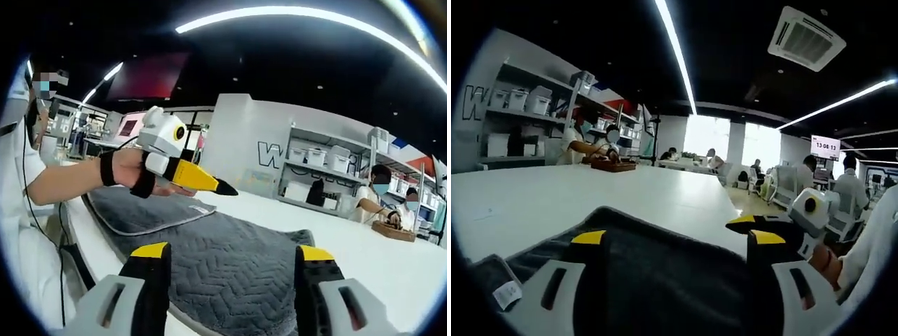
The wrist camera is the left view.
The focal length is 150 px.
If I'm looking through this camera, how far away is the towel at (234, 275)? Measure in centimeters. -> 15.7 centimeters.
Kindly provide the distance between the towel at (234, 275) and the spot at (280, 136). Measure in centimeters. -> 296.3 centimeters.
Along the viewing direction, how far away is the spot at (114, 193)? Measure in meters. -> 0.300 meters.
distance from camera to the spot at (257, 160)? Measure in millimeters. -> 2947 millimeters.
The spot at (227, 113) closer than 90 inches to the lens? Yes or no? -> No.
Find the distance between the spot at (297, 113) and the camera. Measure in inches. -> 106.8 inches.
